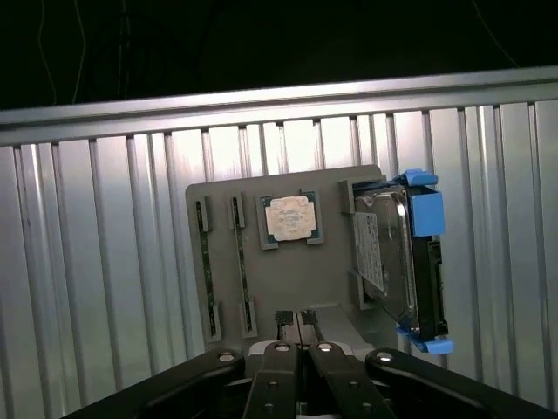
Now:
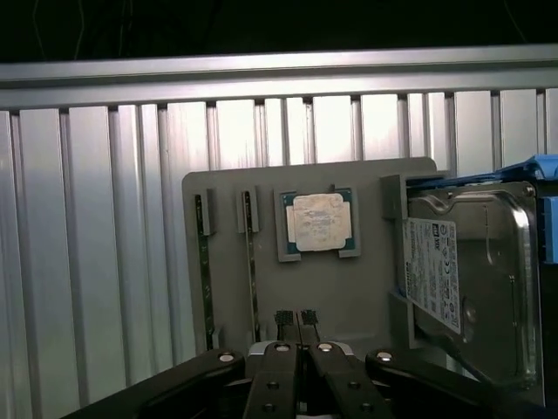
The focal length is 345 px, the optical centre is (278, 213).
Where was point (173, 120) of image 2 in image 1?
[176, 144]
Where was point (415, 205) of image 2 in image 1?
[358, 203]
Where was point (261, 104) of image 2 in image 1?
[244, 128]
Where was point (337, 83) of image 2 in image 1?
[302, 110]
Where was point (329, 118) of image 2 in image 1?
[296, 136]
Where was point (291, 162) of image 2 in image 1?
[269, 172]
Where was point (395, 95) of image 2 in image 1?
[347, 117]
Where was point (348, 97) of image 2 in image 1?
[310, 120]
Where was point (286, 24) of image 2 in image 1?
[273, 37]
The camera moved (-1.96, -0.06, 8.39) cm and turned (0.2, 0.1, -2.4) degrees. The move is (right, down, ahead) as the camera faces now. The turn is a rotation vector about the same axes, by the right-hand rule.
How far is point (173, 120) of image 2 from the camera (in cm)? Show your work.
Match in image 1: (176, 144)
Lens distortion: small
Corrected for the turn = (176, 144) rotated by (-0.2, -0.1, 2.4) degrees = (178, 141)
Disparity in y = 141 - 120 = 21 px
Pixels from centre = 141 - 213 = -72 px
Depth = (focal length · move down - pixels from centre · move ahead) / disparity = (345 · (-0.06) - (-72) · 8.39) / 21 = (-20.7 - (-604.08)) / 21 = 583.38 / 21 = 27.8 cm
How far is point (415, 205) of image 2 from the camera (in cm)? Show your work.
Match in image 1: (358, 203)
Lens distortion: small
Corrected for the turn = (358, 203) rotated by (-0.2, -0.1, 2.4) degrees = (358, 208)
Disparity in x = 358 - 415 = -57 px
Pixels from centre = 358 - 278 = 80 px
Depth = (focal length · move right - pixels from centre · move ahead) / disparity = (345 · (-1.96) - 80 · 8.39) / (-57) = (-676.2 - 671.2) / (-57) = -1347.4 / (-57) = 23.6 cm
